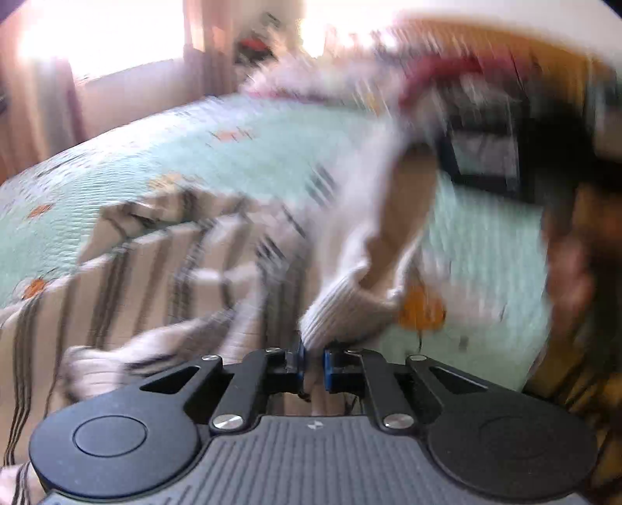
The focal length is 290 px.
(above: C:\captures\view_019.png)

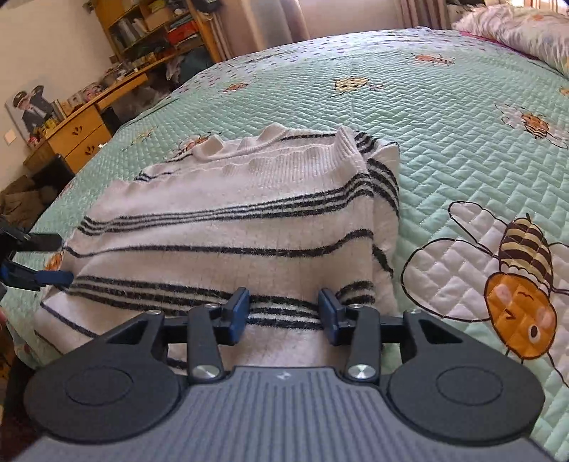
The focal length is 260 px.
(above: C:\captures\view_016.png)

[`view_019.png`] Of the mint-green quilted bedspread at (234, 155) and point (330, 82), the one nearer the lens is the mint-green quilted bedspread at (234, 155).
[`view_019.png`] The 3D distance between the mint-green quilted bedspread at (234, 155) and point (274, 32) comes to 214.4 centimeters.
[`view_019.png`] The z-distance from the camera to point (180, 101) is 190.8 centimeters.
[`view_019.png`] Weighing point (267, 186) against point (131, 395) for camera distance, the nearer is point (131, 395).
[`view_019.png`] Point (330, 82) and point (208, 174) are 83.7 centimeters apart.
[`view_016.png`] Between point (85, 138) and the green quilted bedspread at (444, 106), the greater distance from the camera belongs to point (85, 138).
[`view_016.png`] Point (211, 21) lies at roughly 163.2 centimeters from the camera.
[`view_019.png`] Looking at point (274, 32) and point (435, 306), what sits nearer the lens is point (435, 306).
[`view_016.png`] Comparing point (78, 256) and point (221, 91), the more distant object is point (221, 91).
